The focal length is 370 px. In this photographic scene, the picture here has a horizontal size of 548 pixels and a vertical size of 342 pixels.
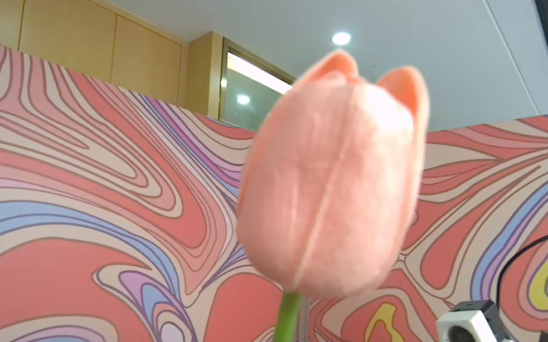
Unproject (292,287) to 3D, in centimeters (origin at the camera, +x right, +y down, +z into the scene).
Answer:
(0.4, 2.4, 8.1)

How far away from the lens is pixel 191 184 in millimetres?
766

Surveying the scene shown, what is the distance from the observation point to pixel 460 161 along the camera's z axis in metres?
0.781

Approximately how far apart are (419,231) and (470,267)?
0.115 meters

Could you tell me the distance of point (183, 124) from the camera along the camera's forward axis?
2.512 feet

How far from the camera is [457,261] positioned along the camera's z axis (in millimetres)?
756

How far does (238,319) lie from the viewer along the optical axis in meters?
0.827

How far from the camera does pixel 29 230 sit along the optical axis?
53.2 centimetres

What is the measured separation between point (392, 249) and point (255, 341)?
852 mm

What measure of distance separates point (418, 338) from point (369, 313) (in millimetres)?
114

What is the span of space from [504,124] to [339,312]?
520mm

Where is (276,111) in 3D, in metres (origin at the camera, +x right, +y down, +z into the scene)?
(0.000, -0.012, 0.085)

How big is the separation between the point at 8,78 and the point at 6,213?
7.24 inches

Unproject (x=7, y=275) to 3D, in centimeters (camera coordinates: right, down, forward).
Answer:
(-37.7, 13.9, 50.4)

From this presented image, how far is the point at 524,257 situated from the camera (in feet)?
2.259

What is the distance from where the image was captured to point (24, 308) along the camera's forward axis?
51.4cm

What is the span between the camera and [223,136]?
845 mm

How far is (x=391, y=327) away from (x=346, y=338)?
0.120 metres
